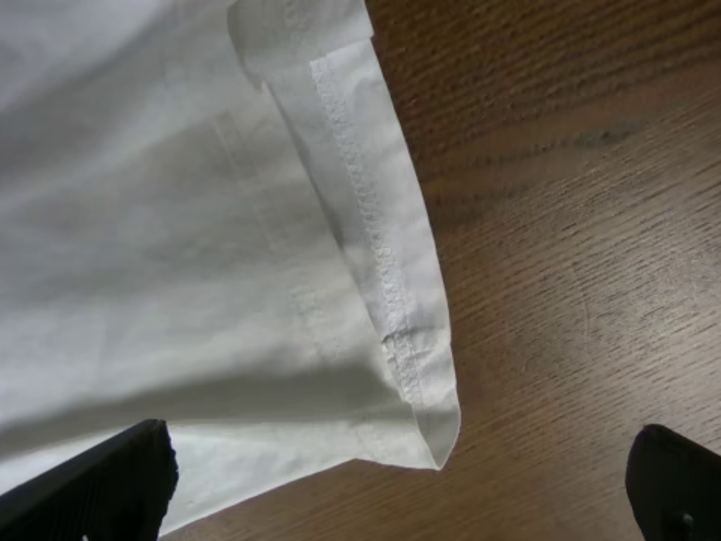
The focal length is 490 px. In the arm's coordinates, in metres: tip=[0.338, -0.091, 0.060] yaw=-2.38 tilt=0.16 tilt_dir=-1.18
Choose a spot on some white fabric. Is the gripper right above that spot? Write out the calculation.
White fabric: at (184, 278)
Spot straight below the gripper: (389, 315)
Gap right in the image ≈ -0.066 m
Gap up in the image ≈ 0.013 m
Image right, in the arm's axes = (cos(yaw), sin(yaw)) = (cos(-2.38), sin(-2.38)) = (-0.724, -0.690)
Image up, in the arm's axes = (-sin(yaw), cos(yaw)) = (0.690, -0.724)
Move = gap right × image right + gap up × image up = -0.066 × (-0.724, -0.690) + 0.013 × (0.690, -0.724) = (0.057, 0.036) m
New position = tip + move = (0.338, -0.091) + (0.057, 0.036) = (0.395, -0.055) m
Distance to move = √(0.057² + 0.036²) = 0.067 m
Lined up (within 0.02 m)? 0.067 ≥ 0.02, so no
